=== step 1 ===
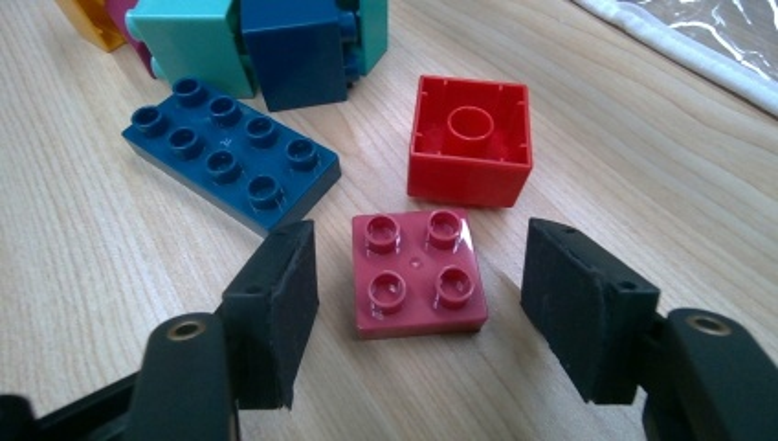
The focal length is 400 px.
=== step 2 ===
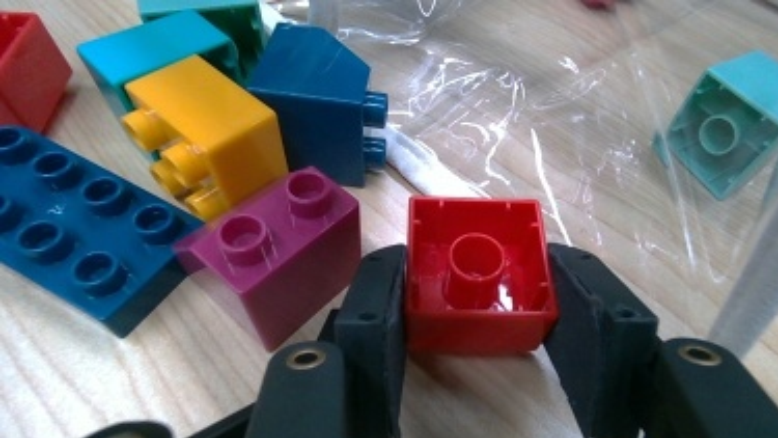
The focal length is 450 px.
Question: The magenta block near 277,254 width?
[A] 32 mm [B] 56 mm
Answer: A

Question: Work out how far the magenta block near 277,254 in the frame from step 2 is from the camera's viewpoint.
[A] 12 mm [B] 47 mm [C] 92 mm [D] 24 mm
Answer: C

